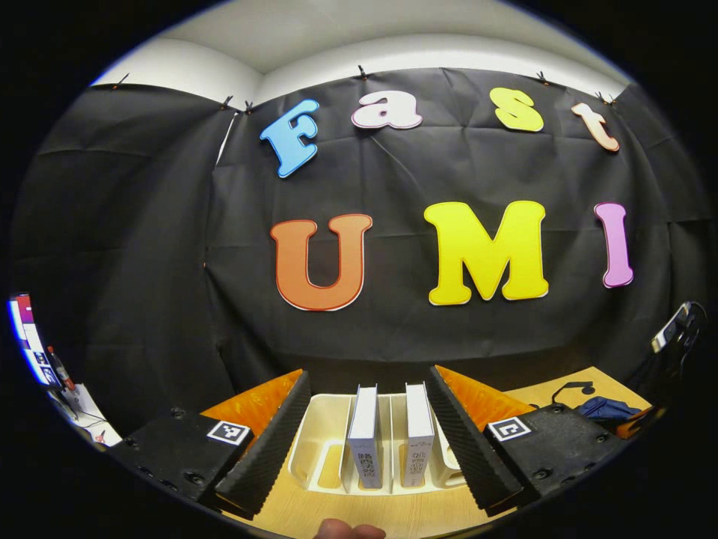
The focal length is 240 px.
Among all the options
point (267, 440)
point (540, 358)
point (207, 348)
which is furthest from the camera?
point (207, 348)

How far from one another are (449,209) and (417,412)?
0.508 metres

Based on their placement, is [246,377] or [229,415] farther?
[246,377]

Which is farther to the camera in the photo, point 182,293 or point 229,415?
point 182,293

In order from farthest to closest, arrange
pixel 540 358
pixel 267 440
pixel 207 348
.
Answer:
pixel 207 348
pixel 540 358
pixel 267 440

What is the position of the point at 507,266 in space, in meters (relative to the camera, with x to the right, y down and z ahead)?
(0.364, -0.008, 0.503)

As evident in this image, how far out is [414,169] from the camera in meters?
0.576

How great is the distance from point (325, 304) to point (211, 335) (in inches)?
16.82

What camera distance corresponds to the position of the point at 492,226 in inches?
20.45

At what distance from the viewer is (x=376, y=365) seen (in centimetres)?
56.5

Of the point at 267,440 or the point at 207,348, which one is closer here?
the point at 267,440

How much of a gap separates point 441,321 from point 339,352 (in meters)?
0.277

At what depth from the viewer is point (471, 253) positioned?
527 mm

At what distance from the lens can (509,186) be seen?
513 millimetres

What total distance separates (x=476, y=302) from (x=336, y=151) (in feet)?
2.001

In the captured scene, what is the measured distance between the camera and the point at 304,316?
618 millimetres

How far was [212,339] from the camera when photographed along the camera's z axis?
0.643 meters

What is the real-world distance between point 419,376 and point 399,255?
1.161ft

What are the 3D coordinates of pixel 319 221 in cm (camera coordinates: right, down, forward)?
(-10.7, -14.5, 62.3)

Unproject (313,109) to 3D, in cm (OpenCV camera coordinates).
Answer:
(-17.1, -64.6, 65.6)

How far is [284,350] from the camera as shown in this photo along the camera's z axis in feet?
2.060

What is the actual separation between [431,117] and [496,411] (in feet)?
2.630

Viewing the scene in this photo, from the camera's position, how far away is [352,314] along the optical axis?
0.590 m
